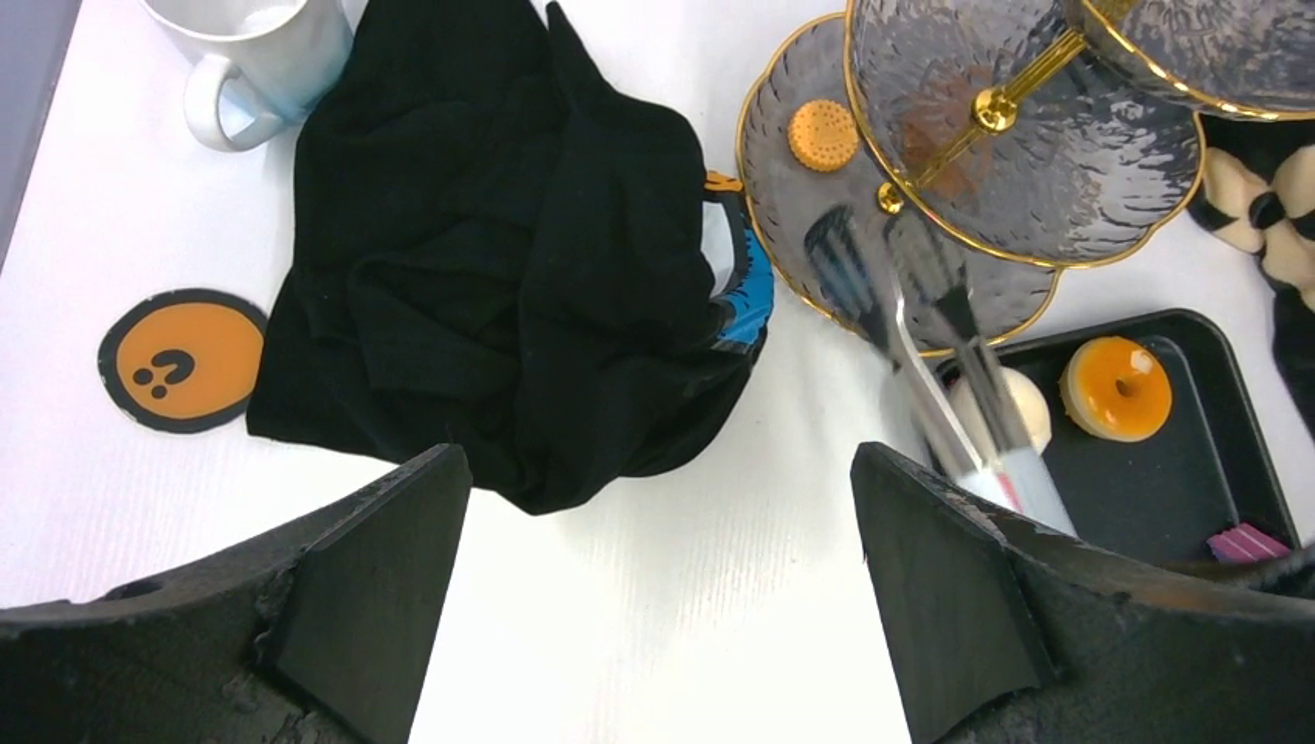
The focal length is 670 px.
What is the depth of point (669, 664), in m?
0.39
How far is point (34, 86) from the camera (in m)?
0.39
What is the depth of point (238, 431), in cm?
37.1
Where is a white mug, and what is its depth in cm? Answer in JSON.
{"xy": [267, 47], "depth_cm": 33.4}
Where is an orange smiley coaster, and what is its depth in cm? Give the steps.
Pixel: (180, 347)
Edge pixels: (102, 343), (254, 374)
Span in pixels = sqrt((254 - 102)^2 + (374 - 343)^2) = 155 px
Real span: about 8.2 cm
Distance from the camera = focal length * real span / span in pixels = 670 * 8.2 / 155 = 35.4 cm
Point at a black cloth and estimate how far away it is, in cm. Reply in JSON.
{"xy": [495, 318], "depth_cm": 35.5}
